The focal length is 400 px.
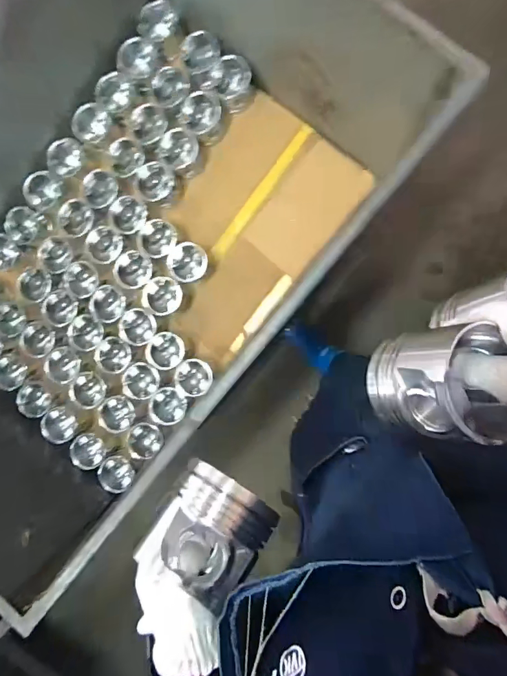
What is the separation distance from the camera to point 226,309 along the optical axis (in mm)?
1071

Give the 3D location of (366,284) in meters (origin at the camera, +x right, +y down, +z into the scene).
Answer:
(0.385, -0.184, 1.376)

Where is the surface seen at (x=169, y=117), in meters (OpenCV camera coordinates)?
(-0.210, -0.549, 1.003)

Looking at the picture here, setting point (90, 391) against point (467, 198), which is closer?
point (90, 391)

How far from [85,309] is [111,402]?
257mm

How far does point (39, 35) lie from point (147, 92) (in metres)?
0.24

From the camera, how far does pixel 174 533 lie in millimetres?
315

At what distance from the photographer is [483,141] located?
118.7 cm

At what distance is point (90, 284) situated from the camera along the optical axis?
42.02 inches

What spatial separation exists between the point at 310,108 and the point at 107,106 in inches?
20.42

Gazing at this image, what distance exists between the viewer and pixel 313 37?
88.2cm

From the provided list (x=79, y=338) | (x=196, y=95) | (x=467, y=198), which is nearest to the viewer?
(x=196, y=95)

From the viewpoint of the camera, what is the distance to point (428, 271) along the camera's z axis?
1379 mm

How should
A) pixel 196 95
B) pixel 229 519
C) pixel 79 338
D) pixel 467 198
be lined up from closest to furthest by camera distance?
1. pixel 229 519
2. pixel 196 95
3. pixel 79 338
4. pixel 467 198

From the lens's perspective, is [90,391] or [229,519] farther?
[90,391]

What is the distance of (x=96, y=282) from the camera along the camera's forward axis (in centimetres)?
106.6

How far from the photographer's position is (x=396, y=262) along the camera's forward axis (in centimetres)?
142.6

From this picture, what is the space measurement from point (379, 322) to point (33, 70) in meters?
1.20

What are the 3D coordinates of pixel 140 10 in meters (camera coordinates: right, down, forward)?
(-0.274, -0.792, 0.974)

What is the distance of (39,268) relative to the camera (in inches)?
42.91

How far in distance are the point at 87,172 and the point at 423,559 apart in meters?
1.15

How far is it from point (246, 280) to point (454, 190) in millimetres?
775

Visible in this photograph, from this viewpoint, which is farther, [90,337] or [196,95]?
[90,337]
